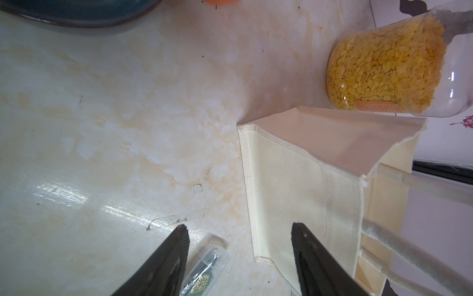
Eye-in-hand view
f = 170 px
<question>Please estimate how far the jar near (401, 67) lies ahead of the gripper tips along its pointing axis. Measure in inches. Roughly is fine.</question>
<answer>approx. 7 in</answer>
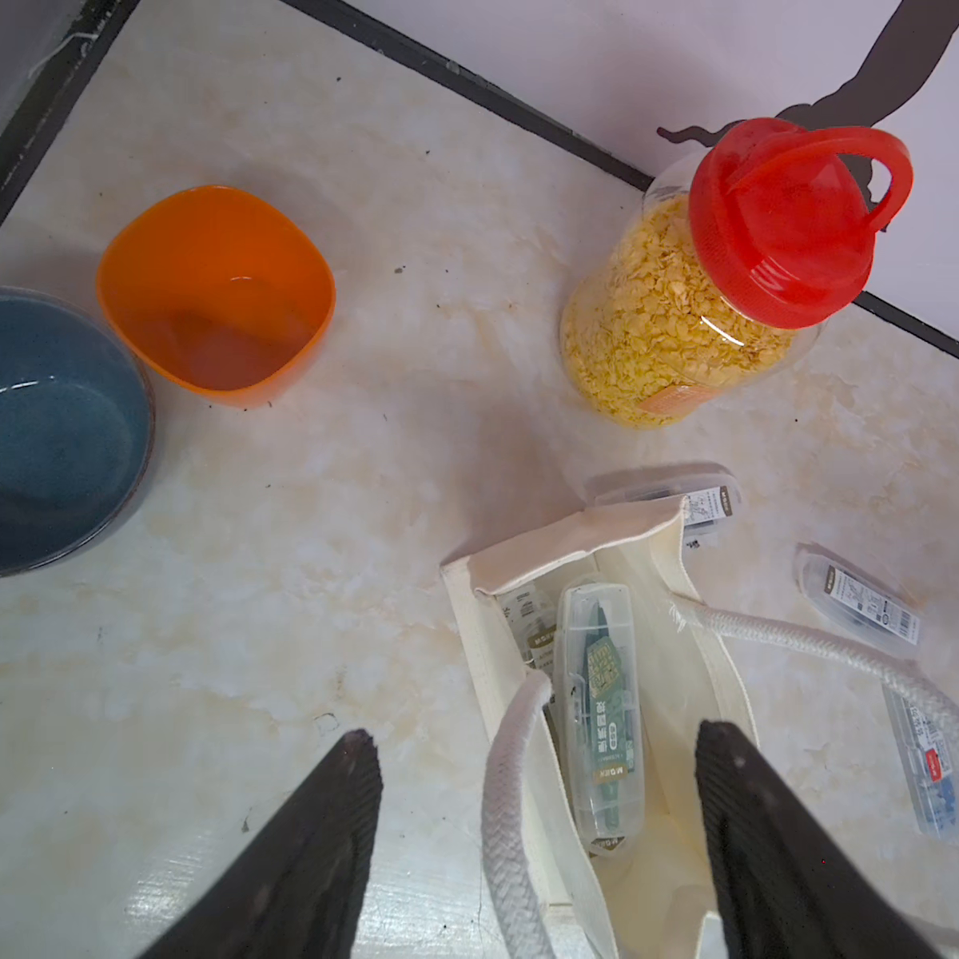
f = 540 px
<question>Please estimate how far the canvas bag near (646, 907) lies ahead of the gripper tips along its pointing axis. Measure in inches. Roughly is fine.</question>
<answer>approx. 4 in</answer>
